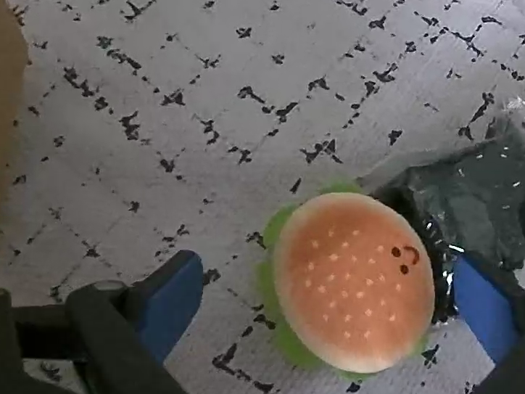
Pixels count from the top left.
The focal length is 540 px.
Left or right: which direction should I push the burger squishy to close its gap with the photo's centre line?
Left

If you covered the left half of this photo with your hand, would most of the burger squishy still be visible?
Yes

